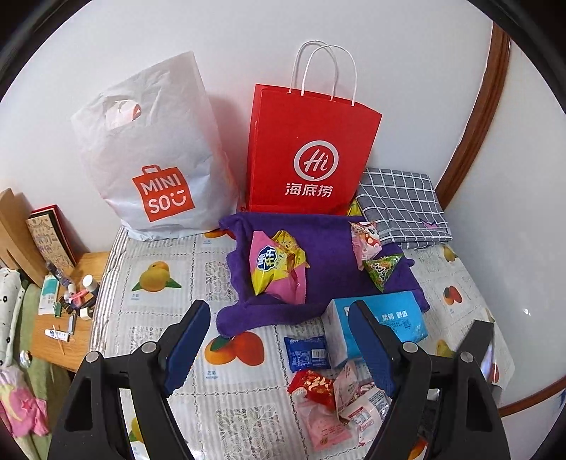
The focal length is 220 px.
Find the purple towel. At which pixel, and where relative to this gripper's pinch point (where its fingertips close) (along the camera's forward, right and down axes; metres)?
(325, 248), offset (0.298, 0.093, -0.030)

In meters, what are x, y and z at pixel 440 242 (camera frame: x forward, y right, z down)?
(0.510, 0.472, -0.009)

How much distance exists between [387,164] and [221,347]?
0.594 meters

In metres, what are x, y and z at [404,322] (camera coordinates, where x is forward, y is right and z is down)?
(0.267, 0.184, 0.113)

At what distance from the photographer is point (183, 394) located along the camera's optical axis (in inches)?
8.31

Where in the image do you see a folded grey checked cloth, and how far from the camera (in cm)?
(403, 209), 49.9 cm

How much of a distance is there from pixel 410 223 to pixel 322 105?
35.4 cm

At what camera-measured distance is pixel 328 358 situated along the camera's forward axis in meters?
0.272

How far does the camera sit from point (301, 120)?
0.302m

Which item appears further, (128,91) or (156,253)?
(156,253)

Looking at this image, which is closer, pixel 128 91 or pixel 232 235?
pixel 128 91

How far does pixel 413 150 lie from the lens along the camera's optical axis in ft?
1.648

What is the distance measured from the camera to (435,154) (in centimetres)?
52.1

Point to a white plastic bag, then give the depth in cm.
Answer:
[156,159], 25.7 cm

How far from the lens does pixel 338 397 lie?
203 millimetres

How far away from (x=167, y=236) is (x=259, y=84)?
1.107 ft

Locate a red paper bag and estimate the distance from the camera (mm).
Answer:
(311,152), 349 mm

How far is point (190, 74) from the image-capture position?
200 millimetres

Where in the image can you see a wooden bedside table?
(64, 320)

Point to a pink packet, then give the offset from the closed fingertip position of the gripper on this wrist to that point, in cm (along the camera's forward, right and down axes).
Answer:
[366, 237], offset (26.3, 16.7, -5.0)

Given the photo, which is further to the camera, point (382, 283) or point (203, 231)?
point (203, 231)

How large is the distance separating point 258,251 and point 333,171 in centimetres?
20.7

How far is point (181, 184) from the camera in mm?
310
